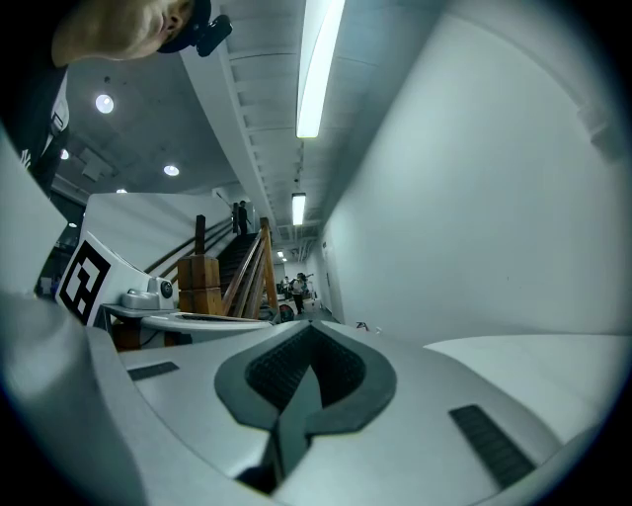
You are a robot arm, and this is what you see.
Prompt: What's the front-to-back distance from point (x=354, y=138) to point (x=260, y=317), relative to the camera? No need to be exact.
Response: The depth of point (x=260, y=317) exceeds that of point (x=354, y=138) by 0.4 m.

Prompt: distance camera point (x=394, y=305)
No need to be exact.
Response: In this image, the depth of point (x=394, y=305) is roughly 1.2 m.

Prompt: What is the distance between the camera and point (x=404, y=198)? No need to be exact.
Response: Point (x=404, y=198) is at a depth of 0.9 m.

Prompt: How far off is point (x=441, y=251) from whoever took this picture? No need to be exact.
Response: Point (x=441, y=251) has a depth from the camera of 0.7 m.

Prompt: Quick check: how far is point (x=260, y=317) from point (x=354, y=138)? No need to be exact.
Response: Going straight from point (x=260, y=317) to point (x=354, y=138) covers 2.4 m.

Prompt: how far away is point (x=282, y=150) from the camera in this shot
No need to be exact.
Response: The range from the camera to point (x=282, y=150) is 1.6 m.

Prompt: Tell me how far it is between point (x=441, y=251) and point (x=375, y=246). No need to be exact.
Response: The estimated distance from point (x=375, y=246) to point (x=441, y=251) is 0.7 m.

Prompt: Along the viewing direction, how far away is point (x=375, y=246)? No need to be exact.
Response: The camera is separated from point (x=375, y=246) by 1.4 m.

